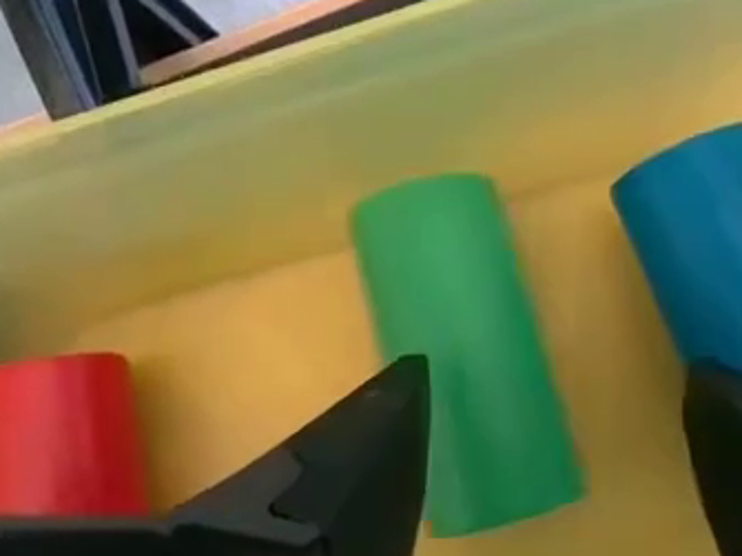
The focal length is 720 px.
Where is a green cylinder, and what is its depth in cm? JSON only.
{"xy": [450, 304], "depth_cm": 12.3}
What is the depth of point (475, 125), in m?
0.13
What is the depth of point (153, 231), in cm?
13.9
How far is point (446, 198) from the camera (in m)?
0.13
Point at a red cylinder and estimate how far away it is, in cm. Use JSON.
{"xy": [52, 415], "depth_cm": 13.8}
